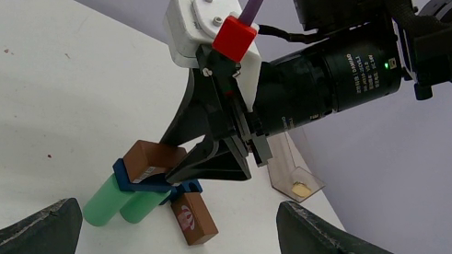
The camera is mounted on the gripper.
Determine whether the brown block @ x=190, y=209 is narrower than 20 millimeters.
No
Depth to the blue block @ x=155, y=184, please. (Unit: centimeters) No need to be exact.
About 35 centimeters.
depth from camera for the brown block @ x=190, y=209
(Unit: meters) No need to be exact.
It's 0.44 meters away.
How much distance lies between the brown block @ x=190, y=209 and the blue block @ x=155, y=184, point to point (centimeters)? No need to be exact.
It's about 10 centimeters.
